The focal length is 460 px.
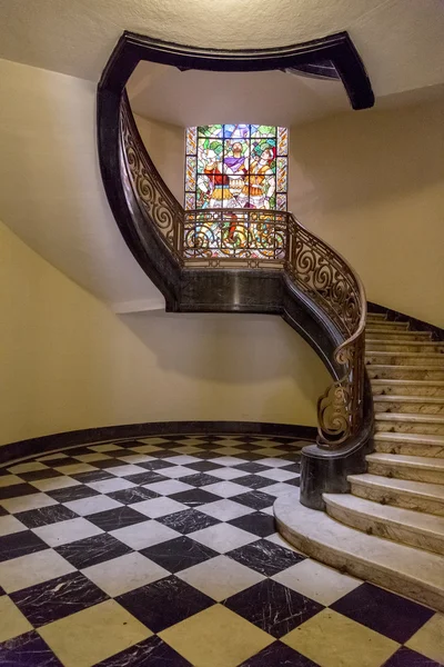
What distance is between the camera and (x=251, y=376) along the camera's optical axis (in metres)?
7.00

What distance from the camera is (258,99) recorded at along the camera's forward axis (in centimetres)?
655

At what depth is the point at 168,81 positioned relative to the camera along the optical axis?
630 cm

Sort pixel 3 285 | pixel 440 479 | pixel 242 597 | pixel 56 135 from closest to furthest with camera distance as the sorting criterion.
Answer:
pixel 242 597
pixel 440 479
pixel 56 135
pixel 3 285

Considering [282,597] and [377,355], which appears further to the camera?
[377,355]

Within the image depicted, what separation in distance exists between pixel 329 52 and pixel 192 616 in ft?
10.3

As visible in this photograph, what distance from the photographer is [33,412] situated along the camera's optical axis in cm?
529

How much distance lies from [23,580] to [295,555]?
63.7 inches

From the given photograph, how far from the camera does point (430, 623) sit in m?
2.24

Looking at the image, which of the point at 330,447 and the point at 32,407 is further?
the point at 32,407

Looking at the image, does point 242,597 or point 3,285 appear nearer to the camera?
point 242,597

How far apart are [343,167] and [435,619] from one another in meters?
6.10

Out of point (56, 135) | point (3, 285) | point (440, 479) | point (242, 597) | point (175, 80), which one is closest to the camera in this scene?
point (242, 597)

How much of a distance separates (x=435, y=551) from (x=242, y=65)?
3.14 metres

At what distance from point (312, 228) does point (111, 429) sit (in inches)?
165

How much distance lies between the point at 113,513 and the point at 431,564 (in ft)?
7.45

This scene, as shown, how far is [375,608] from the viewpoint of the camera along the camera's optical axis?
2357 mm

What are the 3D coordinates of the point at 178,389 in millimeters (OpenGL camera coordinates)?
(-650, -831, -6852)

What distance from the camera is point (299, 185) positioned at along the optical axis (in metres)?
7.27

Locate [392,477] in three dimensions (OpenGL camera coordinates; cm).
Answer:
(125, -105, -338)

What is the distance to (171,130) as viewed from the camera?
7.41m

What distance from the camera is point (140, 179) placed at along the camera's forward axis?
16.7 feet

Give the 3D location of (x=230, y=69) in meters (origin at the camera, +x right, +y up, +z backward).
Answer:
(0.05, 1.67, -2.92)
